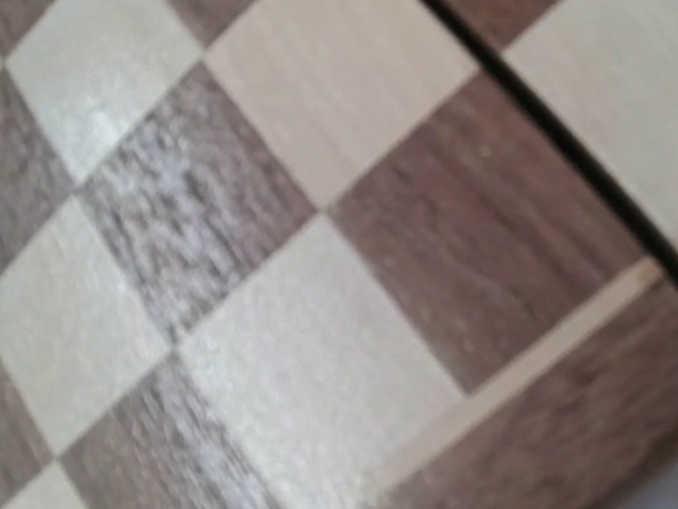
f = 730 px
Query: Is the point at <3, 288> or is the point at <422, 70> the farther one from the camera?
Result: the point at <3, 288>
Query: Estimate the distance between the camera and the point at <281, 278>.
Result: 10.0 cm
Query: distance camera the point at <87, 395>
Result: 11.5 cm
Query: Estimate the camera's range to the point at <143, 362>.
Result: 11.0 cm
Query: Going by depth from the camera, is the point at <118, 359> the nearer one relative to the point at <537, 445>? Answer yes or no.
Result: no
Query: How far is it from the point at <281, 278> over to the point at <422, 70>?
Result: 3.4 cm
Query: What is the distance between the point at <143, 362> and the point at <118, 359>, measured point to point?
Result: 0.6 cm
